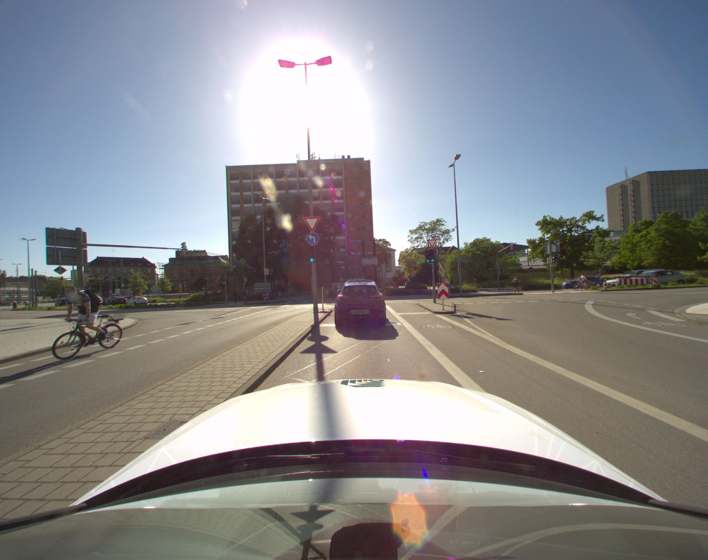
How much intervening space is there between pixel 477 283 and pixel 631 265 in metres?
25.8

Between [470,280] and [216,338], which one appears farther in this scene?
[470,280]

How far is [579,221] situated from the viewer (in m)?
45.8

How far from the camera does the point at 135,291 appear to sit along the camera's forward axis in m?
61.1

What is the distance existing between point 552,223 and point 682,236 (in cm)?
2064

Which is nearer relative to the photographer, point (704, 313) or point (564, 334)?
point (564, 334)

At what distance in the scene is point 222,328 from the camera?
32.2 feet

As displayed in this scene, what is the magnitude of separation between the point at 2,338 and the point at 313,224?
44.2 feet

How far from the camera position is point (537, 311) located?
11.4 meters

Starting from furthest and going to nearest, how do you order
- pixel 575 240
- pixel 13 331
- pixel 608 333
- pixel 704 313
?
pixel 575 240 → pixel 13 331 → pixel 704 313 → pixel 608 333

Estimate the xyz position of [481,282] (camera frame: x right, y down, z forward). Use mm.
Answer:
(20918, 731, 45309)

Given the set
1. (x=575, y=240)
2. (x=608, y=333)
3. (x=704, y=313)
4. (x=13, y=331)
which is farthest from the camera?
(x=575, y=240)

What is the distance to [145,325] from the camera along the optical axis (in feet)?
41.7

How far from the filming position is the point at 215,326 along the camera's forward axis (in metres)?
10.3

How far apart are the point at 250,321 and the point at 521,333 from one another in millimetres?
9783

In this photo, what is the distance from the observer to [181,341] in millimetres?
7586

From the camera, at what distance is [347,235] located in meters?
78.6

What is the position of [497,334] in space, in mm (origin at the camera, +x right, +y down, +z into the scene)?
(3822, 1508, 7311)

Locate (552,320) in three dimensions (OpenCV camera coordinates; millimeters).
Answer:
(6774, 1444, 9285)

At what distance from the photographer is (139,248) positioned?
71.1ft

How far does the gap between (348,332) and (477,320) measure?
15.9ft

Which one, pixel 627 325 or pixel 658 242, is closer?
pixel 627 325

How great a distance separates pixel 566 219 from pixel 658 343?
4893 cm
